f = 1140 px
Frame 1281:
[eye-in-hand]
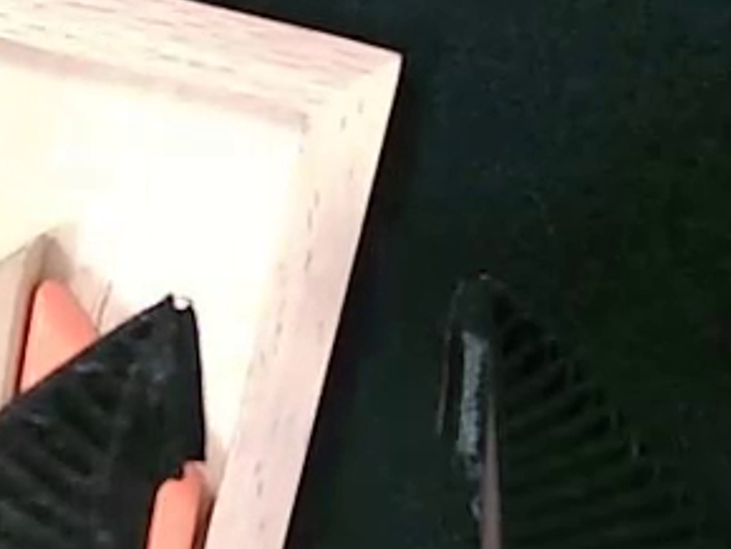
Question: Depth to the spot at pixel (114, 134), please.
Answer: 14.9 centimeters

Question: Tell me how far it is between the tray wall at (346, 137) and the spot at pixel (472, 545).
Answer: 5.9 centimeters

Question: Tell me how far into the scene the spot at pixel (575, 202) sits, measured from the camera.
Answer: 15.4 centimeters

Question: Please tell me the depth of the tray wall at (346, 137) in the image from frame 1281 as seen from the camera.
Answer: 14.5 centimeters

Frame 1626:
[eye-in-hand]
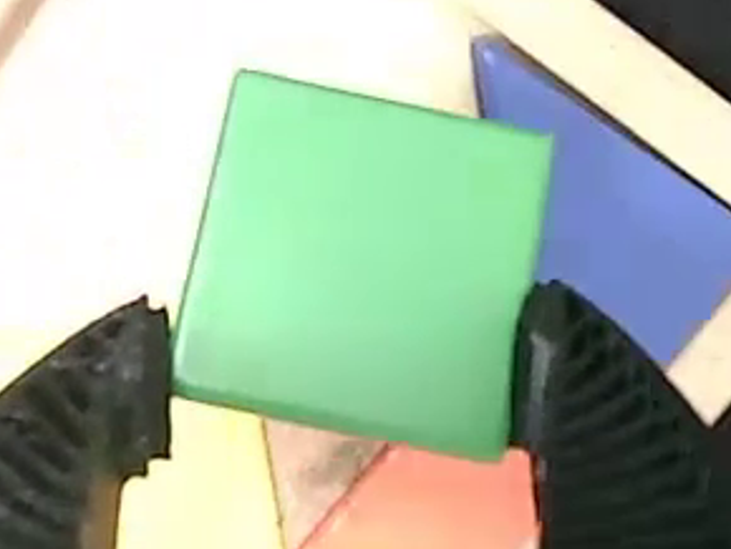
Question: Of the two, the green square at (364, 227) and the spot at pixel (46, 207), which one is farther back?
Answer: the spot at pixel (46, 207)

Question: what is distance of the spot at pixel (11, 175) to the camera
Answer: 15.9 centimeters

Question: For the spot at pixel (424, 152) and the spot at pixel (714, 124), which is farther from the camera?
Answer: the spot at pixel (714, 124)

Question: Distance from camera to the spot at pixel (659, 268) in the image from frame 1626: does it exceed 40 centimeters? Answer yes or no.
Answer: no

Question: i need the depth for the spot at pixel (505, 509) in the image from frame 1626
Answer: 17.2 centimeters

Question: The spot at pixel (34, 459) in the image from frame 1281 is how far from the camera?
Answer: 10.2 centimeters

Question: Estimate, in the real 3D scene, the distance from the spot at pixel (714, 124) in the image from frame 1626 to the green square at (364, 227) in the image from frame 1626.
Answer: 5.6 centimeters

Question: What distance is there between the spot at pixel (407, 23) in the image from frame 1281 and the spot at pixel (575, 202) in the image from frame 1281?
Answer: 3.3 centimeters

